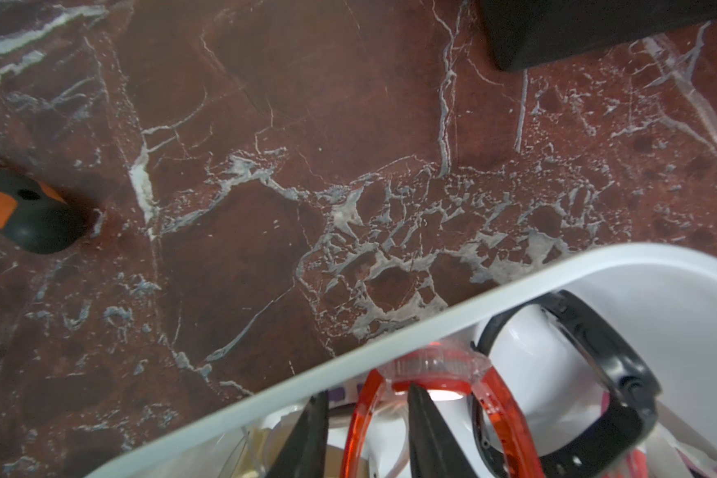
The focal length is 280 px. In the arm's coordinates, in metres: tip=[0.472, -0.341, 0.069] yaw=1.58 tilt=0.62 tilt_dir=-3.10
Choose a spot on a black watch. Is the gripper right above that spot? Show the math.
Black watch: at (577, 463)
Where the gripper would land: (369, 381)
Offset right in the picture ≈ 0.088 m
Offset up in the picture ≈ -0.033 m
Picture right, in the arm's axes = (cos(yaw), sin(yaw)) = (cos(1.58), sin(1.58)) = (-0.009, 1.000)
Picture up, in the arm's axes = (-sin(yaw), cos(yaw)) = (-1.000, -0.009)
Move = offset right * picture right + offset up * picture up = 0.088 * (-0.009, 1.000) + (-0.033) * (-1.000, -0.009) = (0.032, 0.088) m
Target = tip + move = (0.472, -0.341) + (0.032, 0.088) = (0.504, -0.253) m
Length of the move = sqrt(0.032^2 + 0.088^2) = 0.094 m
Lined up (within 0.02 m)? 0.094 >= 0.02, so no
